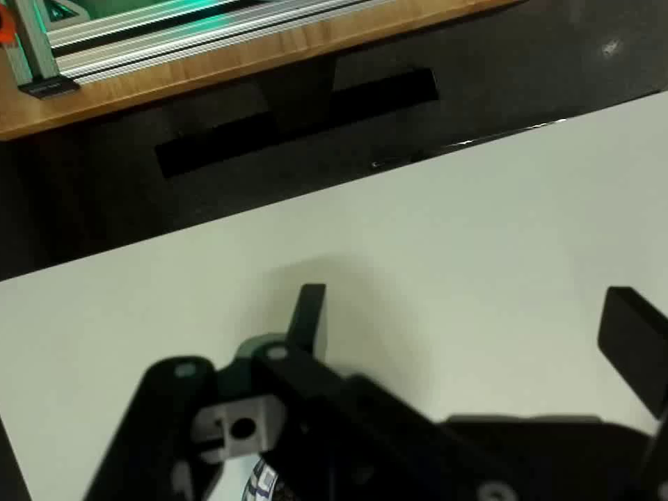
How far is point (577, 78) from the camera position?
1.160 metres

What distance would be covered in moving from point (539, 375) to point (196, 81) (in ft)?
1.494

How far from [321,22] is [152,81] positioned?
171 millimetres

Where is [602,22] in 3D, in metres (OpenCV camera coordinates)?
(0.620, -0.527, 1.147)

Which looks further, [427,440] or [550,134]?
[550,134]

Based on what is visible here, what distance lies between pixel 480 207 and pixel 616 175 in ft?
0.482

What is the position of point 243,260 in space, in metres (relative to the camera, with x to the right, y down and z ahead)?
(-0.086, 0.010, 0.495)

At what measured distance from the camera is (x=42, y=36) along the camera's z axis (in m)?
0.453

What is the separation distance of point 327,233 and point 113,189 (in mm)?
824

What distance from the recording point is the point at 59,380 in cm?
49.6

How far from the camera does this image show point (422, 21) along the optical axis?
1.641 ft

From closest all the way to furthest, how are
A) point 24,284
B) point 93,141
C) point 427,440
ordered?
1. point 427,440
2. point 24,284
3. point 93,141

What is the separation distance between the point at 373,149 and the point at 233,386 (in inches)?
43.18

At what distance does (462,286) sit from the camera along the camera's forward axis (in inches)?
19.98

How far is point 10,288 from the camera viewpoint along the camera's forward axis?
48.7 cm

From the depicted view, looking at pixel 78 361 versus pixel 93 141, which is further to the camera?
pixel 93 141

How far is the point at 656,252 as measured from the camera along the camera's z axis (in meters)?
0.514

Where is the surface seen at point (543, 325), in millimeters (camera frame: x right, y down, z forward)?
(216, 77, 514)

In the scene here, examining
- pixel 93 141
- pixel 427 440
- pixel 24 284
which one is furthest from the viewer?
pixel 93 141

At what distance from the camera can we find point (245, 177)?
117.0 centimetres

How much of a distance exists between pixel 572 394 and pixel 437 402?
144mm

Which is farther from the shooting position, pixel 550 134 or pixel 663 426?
pixel 550 134

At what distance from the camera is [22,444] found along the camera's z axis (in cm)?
49.9
